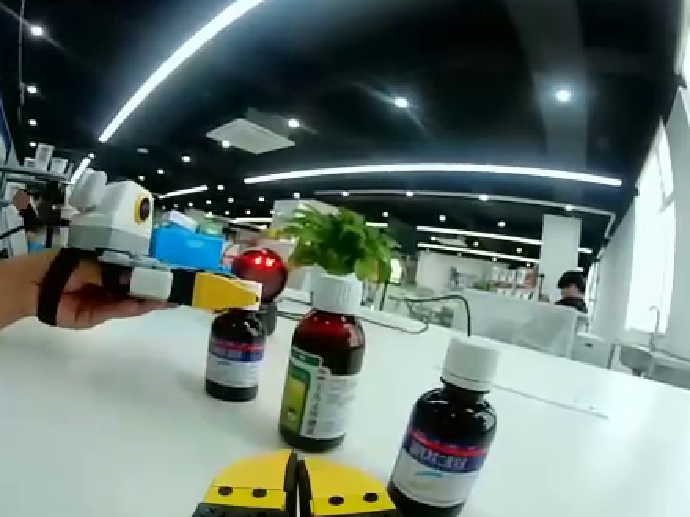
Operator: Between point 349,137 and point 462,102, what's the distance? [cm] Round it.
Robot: about 163 cm
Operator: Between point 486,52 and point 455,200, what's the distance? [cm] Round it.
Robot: about 297 cm
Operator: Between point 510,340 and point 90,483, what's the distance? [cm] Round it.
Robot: about 119 cm
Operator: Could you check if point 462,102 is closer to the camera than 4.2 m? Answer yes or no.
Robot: yes
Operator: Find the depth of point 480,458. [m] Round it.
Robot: about 0.13 m
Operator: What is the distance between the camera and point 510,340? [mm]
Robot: about 1044 mm
